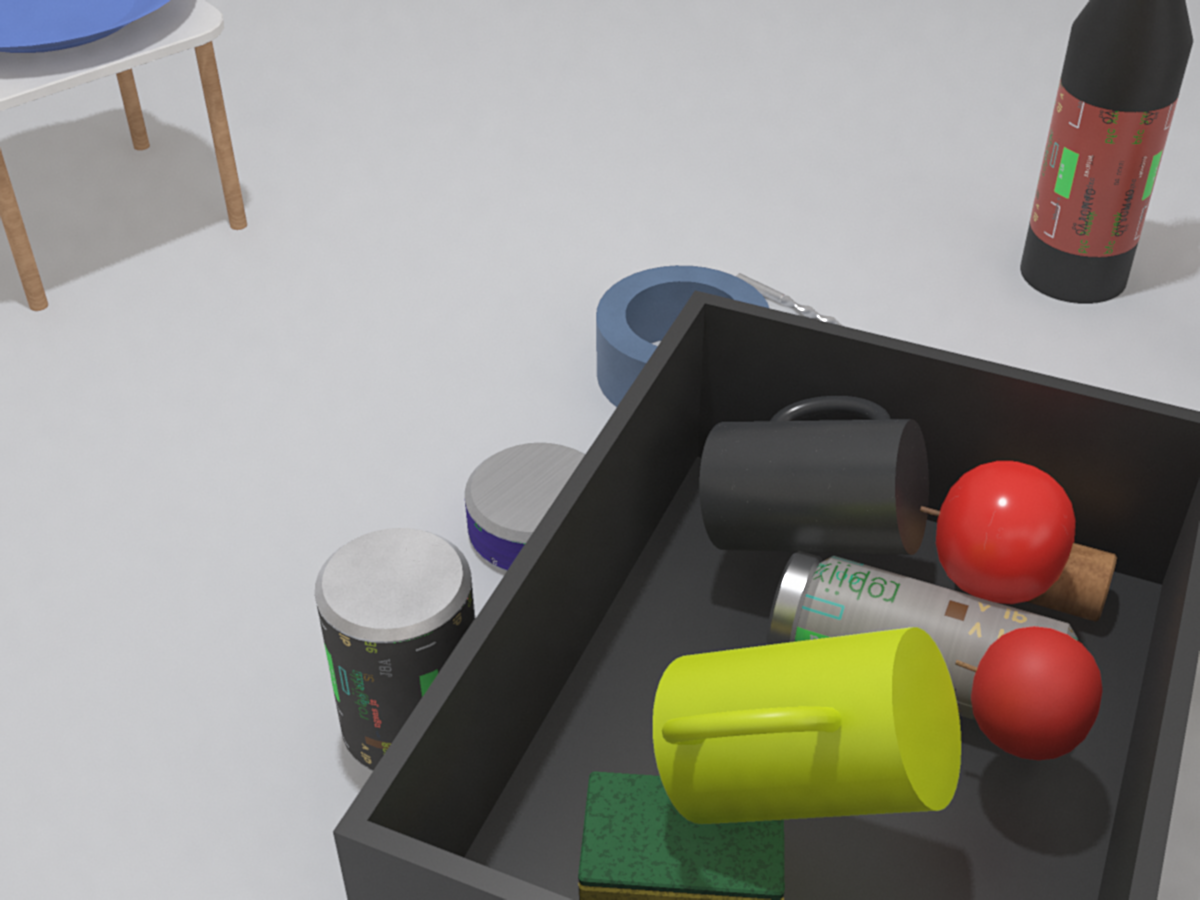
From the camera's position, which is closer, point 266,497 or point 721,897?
point 721,897

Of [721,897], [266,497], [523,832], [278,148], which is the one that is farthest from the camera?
[278,148]

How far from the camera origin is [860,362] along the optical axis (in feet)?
2.709

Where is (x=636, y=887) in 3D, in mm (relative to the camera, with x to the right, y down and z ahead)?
(16, 194, 656)

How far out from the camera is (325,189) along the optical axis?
1.171 m

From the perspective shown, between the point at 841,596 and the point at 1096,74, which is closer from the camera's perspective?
the point at 841,596

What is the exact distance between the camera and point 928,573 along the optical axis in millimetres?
844

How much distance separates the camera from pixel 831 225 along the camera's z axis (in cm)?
112.6

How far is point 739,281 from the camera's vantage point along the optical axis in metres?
0.986

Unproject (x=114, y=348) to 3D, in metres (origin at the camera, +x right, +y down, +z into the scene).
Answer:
(-0.334, -0.070, 1.015)

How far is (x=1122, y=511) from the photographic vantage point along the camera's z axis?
816 millimetres

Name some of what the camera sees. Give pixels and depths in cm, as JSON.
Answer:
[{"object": "mug", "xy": [816, 481], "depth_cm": 75.7}]

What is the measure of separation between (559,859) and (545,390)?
36.1 cm

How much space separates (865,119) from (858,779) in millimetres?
782

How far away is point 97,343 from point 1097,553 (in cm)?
66.7

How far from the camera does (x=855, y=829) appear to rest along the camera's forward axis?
71.5cm

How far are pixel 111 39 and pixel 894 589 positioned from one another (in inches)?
25.39

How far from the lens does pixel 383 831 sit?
22.77 inches
